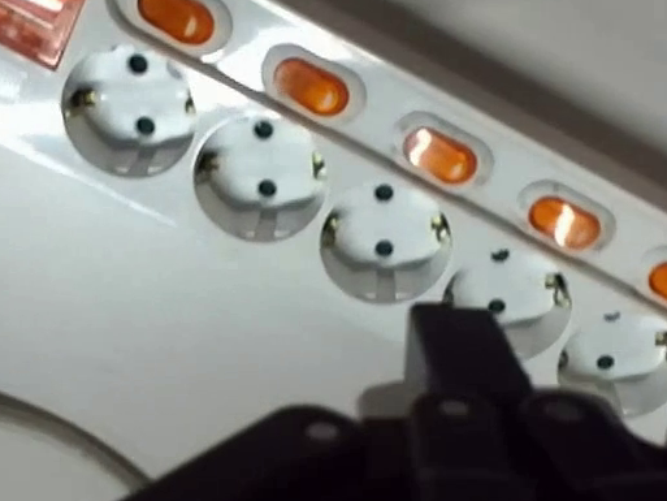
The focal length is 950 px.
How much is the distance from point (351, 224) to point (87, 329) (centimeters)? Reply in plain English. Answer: From point (351, 224) to point (87, 329) it is 11.6 centimeters.
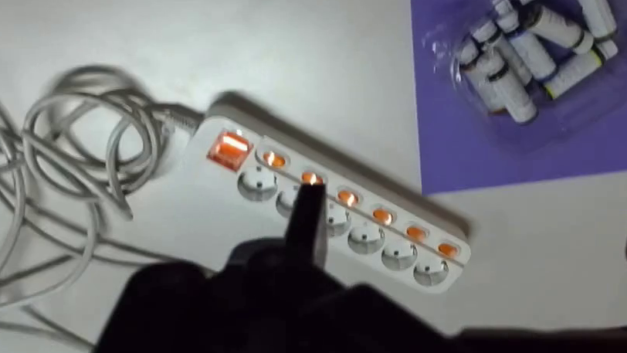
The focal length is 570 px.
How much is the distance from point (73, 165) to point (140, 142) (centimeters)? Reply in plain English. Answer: From point (73, 165) to point (140, 142) it is 6.4 centimeters.
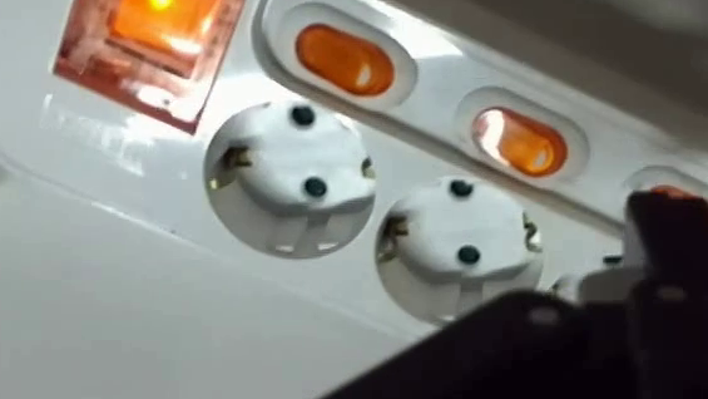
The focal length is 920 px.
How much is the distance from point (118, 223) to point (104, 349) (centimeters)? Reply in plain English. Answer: From point (118, 223) to point (104, 349) it is 4.3 centimeters.
